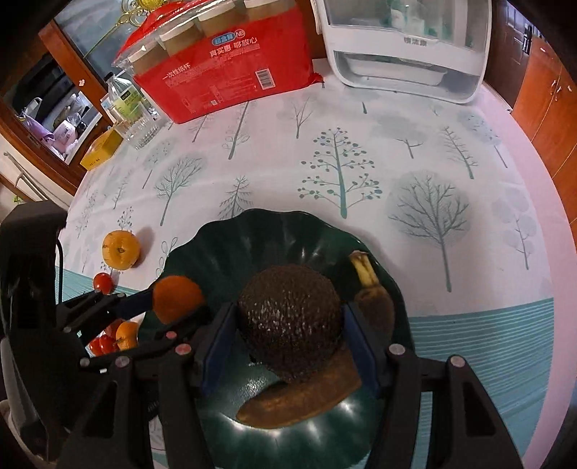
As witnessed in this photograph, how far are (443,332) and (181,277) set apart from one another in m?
0.225

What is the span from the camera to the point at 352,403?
122mm

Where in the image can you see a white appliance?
[404,47]

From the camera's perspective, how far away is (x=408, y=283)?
0.163 meters

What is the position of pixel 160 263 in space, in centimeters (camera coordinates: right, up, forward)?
(-15.3, -1.8, 23.0)

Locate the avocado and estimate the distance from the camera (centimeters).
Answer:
[290, 324], 9.8 centimeters

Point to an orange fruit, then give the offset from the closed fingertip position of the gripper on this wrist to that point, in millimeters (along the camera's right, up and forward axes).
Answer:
(125, 336), offset (-173, -56, 41)

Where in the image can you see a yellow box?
(101, 149)

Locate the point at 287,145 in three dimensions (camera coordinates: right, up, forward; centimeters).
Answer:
(-0.2, 12.5, 24.9)

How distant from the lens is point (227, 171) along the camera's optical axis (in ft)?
0.841

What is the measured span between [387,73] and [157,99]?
0.386 metres

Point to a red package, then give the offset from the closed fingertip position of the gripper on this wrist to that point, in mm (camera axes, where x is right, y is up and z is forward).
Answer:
(224,68), offset (-100, 311, 112)

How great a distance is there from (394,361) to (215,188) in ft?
0.823

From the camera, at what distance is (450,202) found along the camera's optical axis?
17.6cm

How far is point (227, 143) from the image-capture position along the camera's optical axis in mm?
280

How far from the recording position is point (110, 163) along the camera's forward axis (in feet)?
1.309

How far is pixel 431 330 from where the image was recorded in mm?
143

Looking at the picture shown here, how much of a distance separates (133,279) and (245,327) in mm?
220

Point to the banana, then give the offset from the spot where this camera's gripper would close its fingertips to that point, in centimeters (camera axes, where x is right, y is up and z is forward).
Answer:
(307, 390), offset (1.0, -5.4, -1.0)

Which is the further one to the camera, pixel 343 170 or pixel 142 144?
pixel 142 144

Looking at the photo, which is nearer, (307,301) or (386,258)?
(307,301)

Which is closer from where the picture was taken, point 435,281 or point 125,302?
point 125,302

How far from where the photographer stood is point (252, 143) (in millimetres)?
265
